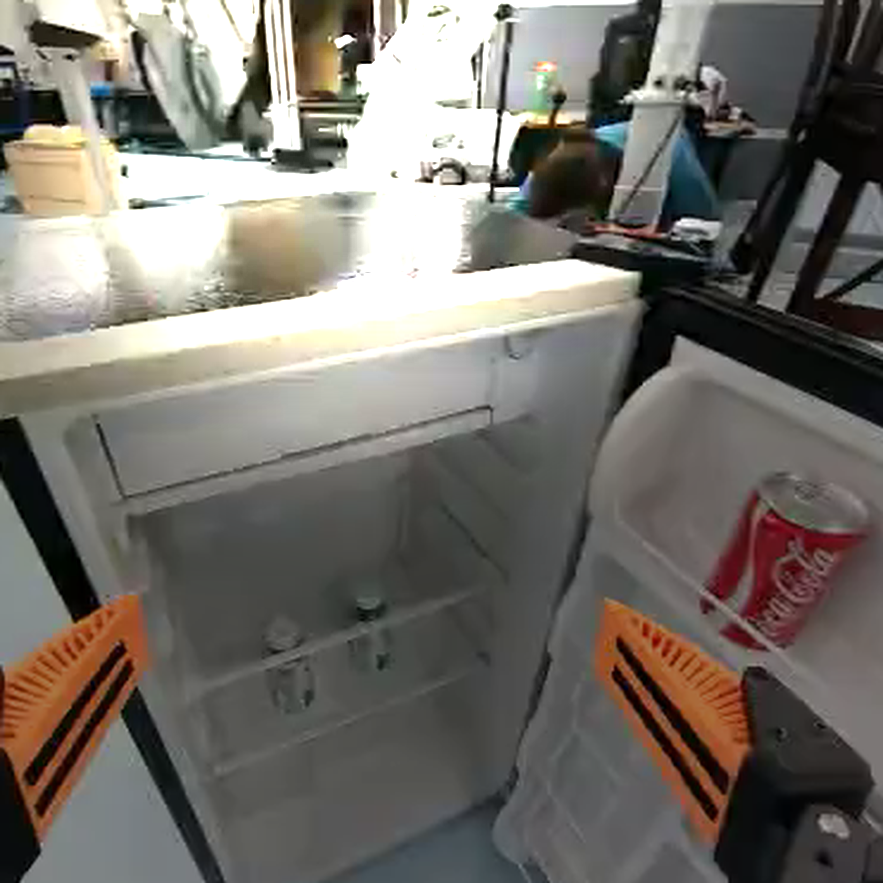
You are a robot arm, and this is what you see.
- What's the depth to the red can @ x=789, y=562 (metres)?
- 0.32 m
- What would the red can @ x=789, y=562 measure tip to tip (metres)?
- 0.11 m
